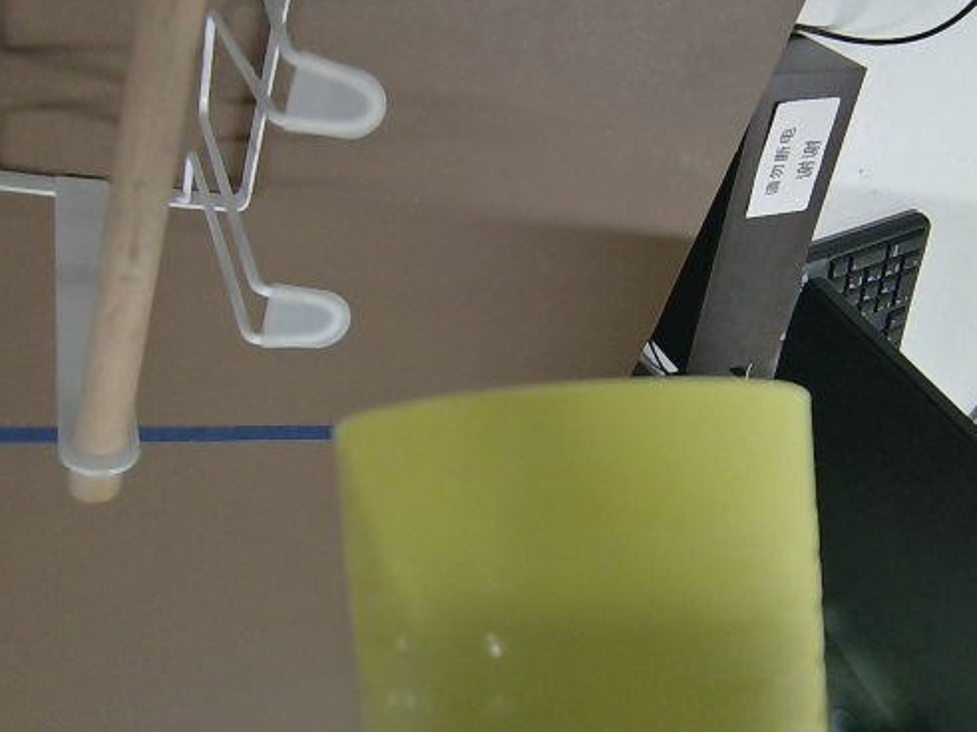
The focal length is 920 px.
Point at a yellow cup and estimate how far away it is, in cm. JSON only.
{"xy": [584, 571], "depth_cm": 10.4}
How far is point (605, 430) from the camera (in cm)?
10.6
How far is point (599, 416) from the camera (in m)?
0.106
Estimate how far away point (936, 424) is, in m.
0.461
